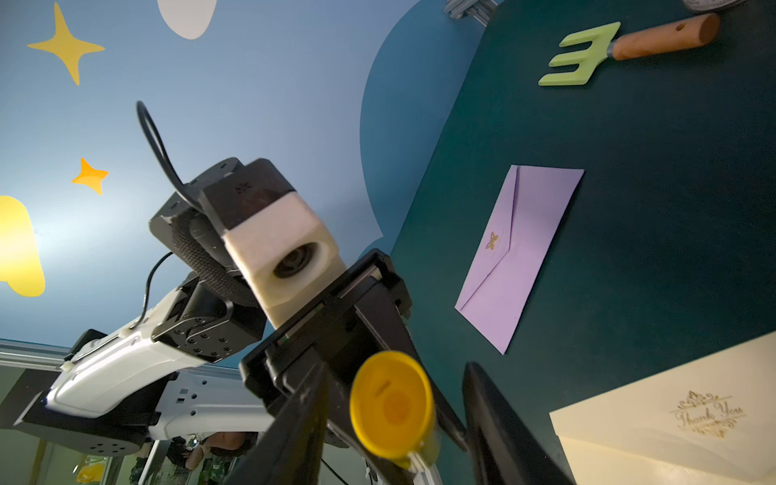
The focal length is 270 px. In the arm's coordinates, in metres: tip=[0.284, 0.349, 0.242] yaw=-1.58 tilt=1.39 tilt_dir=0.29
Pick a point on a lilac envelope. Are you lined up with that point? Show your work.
Lilac envelope: pixel (537, 189)
Spot straight below the gripper: (402, 383)
Offset right in the image ≈ -0.007 m (as if seen from straight overhead; perspective puts the point's pixel right of the landing spot)
Offset up in the image ≈ 0.249 m
Image right, in the arm's axes = (cos(yaw), sin(yaw)) = (cos(-1.58), sin(-1.58)) = (-0.009, -1.000)
Image up, in the arm's axes = (-sin(yaw), cos(yaw)) = (1.000, -0.009)
Move = offset right * image right + offset up * image up = -0.007 * (-0.009, -1.000) + 0.249 * (1.000, -0.009) = (0.249, 0.005) m
Goal = tip + move = (0.284, 0.349) + (0.249, 0.005) = (0.533, 0.354) m
Distance to move = sqrt(0.249^2 + 0.005^2) = 0.249 m
Lined up (within 0.02 m)? 0.249 >= 0.02, so no
